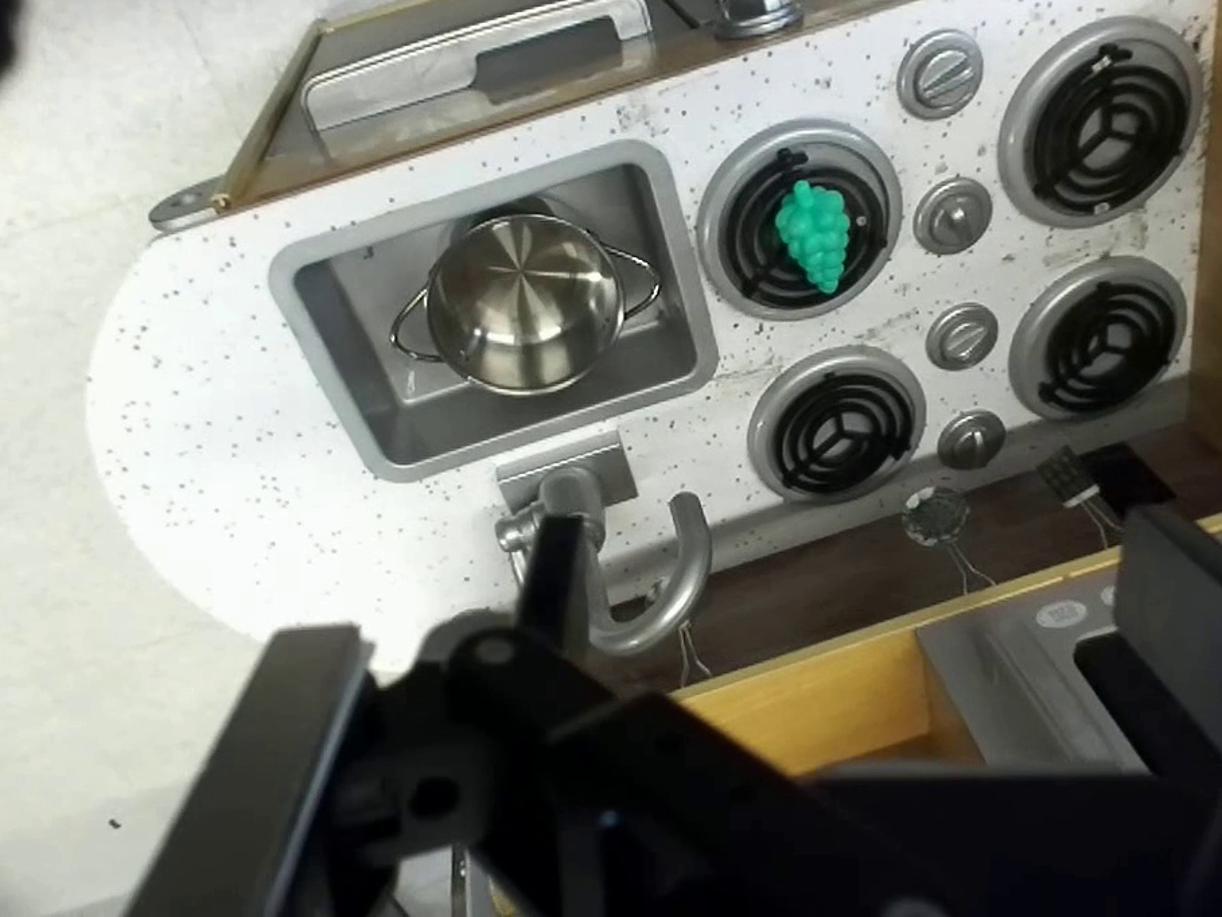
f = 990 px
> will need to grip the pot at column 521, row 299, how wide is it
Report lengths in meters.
0.127 meters, roughly.
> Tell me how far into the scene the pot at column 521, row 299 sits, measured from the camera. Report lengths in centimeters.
About 65.8 centimeters.
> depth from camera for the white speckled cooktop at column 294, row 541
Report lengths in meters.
It's 0.703 meters away.
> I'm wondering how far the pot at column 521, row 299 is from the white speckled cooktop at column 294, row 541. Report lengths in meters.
0.242 meters or so.
